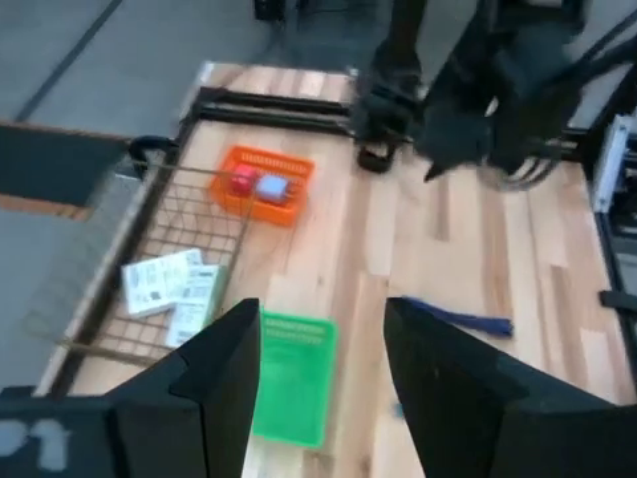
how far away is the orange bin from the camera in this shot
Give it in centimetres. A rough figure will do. about 72 centimeters
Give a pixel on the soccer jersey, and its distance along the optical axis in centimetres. not in view
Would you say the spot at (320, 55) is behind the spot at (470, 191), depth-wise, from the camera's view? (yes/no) yes
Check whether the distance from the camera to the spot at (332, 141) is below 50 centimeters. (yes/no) no
